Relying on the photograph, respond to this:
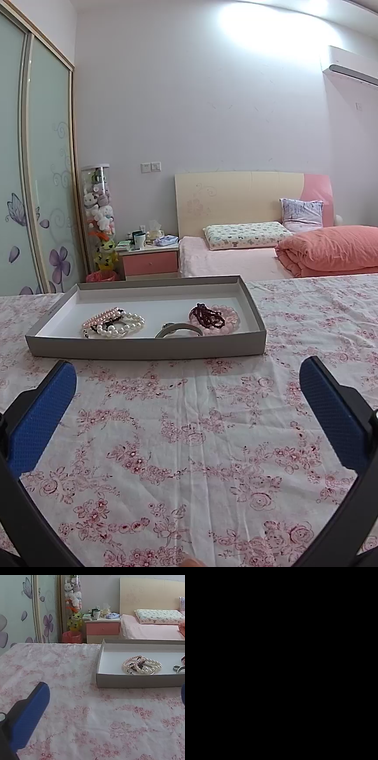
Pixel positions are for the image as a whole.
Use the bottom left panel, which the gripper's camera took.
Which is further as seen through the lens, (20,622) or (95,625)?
(95,625)

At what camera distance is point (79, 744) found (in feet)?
0.712

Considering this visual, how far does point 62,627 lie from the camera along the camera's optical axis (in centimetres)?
238.7

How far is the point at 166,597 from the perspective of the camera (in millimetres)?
2012

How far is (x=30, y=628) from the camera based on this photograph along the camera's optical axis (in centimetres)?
143.2

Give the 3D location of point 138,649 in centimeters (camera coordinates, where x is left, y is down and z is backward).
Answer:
(-14.7, -5.7, -48.9)

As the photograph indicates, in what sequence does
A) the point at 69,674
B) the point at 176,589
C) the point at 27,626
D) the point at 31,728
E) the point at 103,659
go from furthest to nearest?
the point at 176,589, the point at 27,626, the point at 103,659, the point at 69,674, the point at 31,728

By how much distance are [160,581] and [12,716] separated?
2.459 metres

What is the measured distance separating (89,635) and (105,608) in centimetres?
50.5

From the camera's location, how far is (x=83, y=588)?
2.139 meters

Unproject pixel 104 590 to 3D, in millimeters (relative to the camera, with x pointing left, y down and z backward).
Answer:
(-164, -1119, -2129)

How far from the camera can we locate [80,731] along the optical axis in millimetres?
239

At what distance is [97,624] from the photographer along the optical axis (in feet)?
6.614

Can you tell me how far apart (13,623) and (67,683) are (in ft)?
3.417

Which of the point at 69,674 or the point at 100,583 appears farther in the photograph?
the point at 100,583

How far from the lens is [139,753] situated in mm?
195

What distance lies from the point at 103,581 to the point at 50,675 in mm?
2115
